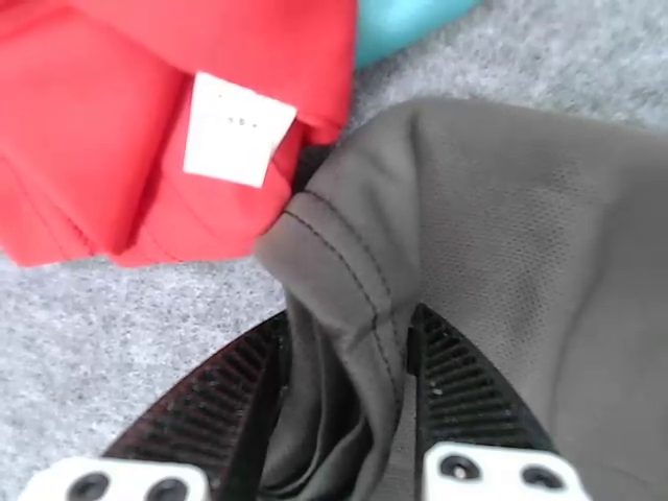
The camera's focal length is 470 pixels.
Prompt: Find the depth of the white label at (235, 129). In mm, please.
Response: 83 mm.

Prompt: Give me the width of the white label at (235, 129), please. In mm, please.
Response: 16 mm.

